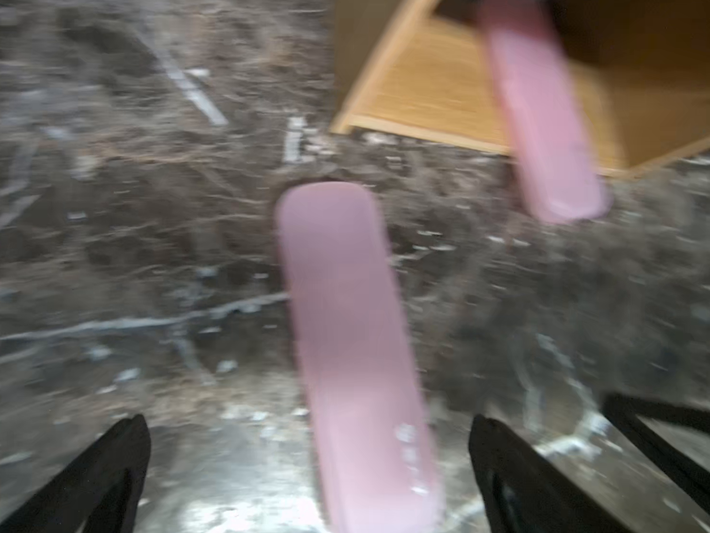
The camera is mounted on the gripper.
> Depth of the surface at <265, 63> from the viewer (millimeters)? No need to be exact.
about 242mm
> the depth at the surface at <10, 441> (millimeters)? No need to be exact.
about 145mm
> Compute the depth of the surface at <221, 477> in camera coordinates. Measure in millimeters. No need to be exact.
about 181mm
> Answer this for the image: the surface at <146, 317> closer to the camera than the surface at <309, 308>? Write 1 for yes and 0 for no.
1
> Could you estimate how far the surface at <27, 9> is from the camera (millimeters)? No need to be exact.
about 179mm
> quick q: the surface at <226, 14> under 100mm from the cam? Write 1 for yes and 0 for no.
0
